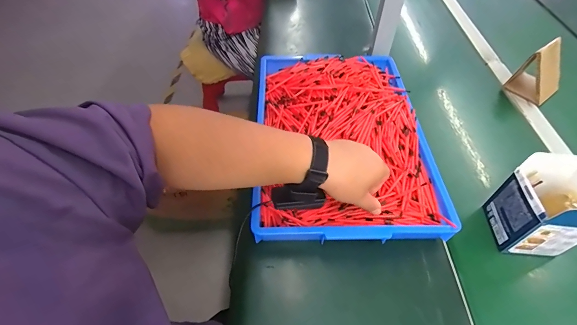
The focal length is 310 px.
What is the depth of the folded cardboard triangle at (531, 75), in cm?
66.5
